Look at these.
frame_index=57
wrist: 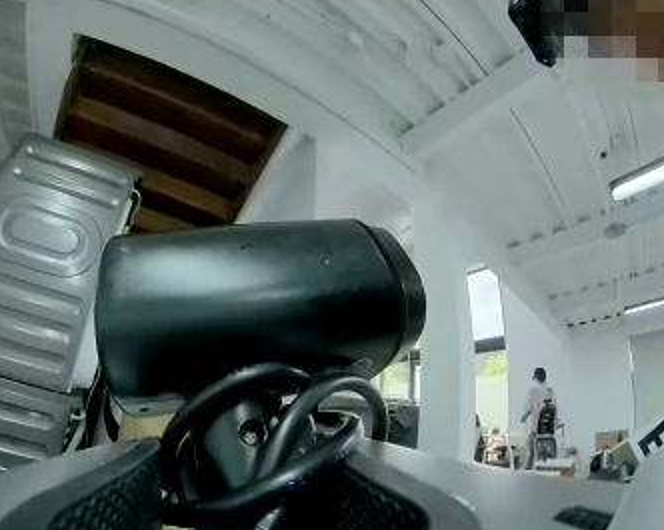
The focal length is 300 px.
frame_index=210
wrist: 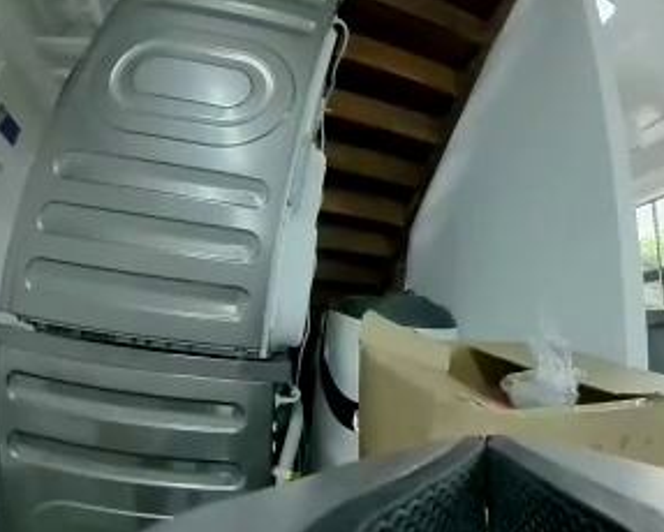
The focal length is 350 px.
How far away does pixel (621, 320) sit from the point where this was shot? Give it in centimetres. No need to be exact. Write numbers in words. Sixty-six centimetres
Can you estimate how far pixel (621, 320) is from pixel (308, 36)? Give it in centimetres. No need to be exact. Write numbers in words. One hundred one centimetres
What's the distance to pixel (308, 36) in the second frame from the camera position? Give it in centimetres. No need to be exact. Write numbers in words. Seventy-one centimetres
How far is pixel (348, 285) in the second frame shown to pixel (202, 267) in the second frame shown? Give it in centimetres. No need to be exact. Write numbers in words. One hundred eighty-three centimetres
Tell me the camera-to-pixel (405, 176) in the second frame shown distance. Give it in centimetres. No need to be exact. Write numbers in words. One hundred eighty-eight centimetres
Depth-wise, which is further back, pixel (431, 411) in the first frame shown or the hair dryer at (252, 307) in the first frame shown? Pixel (431, 411) in the first frame shown
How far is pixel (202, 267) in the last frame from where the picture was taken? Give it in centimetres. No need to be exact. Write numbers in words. Sixty centimetres
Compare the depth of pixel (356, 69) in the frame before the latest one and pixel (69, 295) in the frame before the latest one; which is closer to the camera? Pixel (69, 295) in the frame before the latest one
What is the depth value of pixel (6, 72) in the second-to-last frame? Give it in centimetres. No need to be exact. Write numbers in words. One hundred centimetres
